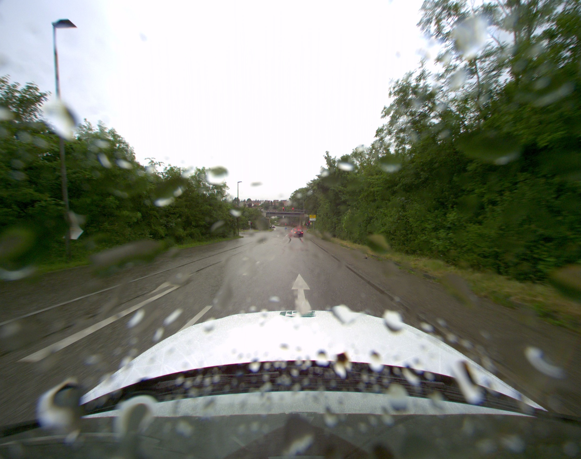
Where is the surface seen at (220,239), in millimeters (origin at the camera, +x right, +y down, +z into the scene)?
(-9795, 1484, 28829)

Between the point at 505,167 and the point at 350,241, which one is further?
the point at 350,241

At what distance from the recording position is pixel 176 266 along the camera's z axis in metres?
8.89

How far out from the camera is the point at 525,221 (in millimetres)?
5099

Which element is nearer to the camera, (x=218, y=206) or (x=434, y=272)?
(x=434, y=272)

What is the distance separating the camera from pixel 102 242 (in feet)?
40.0

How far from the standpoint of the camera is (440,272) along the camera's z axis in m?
7.14

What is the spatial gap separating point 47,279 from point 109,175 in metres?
7.52

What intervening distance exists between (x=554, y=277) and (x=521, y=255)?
2.22ft

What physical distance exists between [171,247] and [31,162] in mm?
10197

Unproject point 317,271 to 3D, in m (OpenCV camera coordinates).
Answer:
(0.80, 1.52, 7.72)

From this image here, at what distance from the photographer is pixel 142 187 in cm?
1352

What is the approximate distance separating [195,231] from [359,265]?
1941 cm

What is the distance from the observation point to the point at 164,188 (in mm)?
18404

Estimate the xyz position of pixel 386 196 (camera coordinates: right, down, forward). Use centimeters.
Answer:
(654, -223, 1539)

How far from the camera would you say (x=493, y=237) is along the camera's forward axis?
18.2 ft

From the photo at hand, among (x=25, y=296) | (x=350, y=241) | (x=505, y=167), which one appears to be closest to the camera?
(x=25, y=296)

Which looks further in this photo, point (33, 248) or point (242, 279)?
point (33, 248)

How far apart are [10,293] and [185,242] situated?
1603cm

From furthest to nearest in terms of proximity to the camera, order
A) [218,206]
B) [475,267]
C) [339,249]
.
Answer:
[218,206] → [339,249] → [475,267]

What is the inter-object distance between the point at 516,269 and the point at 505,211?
143 centimetres

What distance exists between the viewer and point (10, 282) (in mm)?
6734

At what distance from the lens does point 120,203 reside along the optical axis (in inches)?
519
